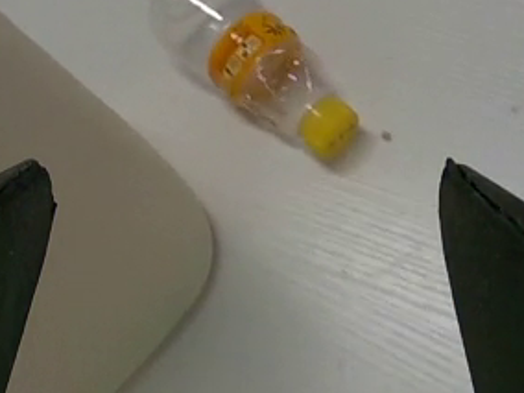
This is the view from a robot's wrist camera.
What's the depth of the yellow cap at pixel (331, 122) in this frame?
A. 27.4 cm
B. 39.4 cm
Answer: B
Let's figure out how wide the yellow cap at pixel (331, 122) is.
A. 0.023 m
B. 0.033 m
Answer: B
